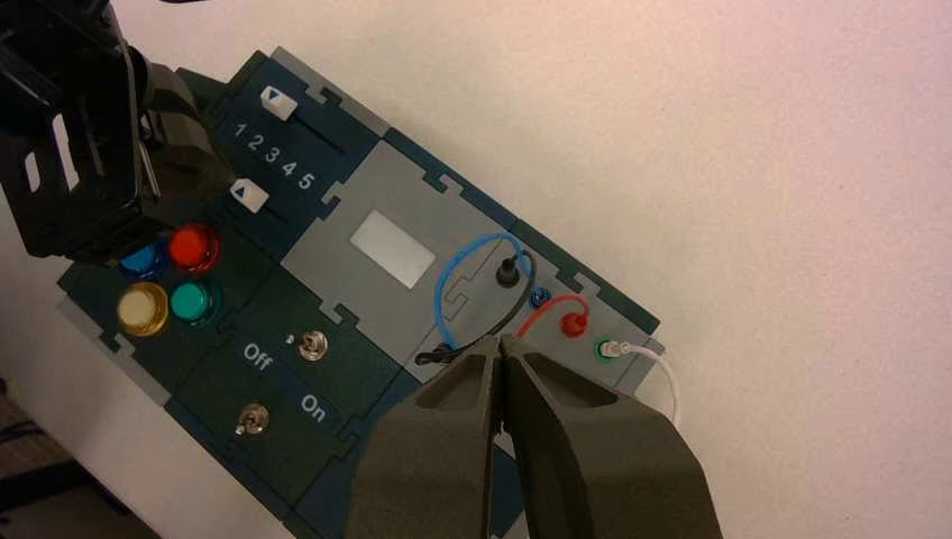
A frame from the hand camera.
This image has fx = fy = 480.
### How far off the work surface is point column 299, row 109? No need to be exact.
About 9 cm

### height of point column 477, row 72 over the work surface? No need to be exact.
About 0 cm

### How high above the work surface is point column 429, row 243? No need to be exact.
About 9 cm

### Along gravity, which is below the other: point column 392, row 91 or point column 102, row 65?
Point column 392, row 91

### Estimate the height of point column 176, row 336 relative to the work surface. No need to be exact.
About 9 cm

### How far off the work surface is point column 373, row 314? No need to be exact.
About 9 cm

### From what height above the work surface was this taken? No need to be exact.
About 36 cm

